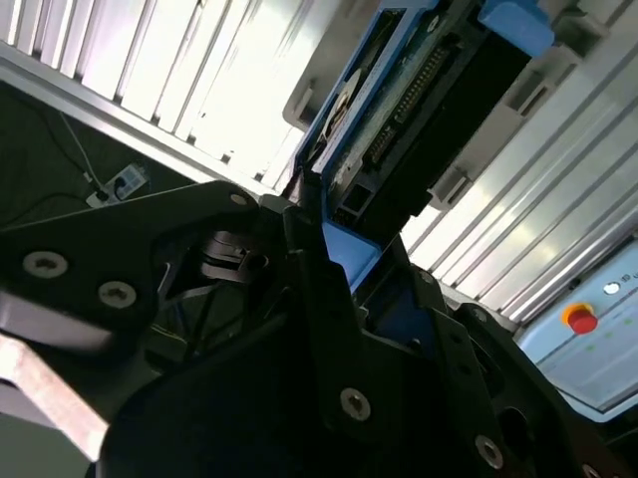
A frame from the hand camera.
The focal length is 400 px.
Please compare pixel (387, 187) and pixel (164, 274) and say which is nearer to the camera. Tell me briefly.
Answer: The closer one is pixel (164, 274).
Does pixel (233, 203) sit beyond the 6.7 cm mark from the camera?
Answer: yes
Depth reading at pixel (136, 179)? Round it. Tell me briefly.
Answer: Estimated at 132 cm.
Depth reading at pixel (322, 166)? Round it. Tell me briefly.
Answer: Roughly 15 cm from the viewpoint.
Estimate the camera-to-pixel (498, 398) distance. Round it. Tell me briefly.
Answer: I'd say 10 cm.
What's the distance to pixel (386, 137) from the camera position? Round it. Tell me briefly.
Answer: Roughly 11 cm from the viewpoint.
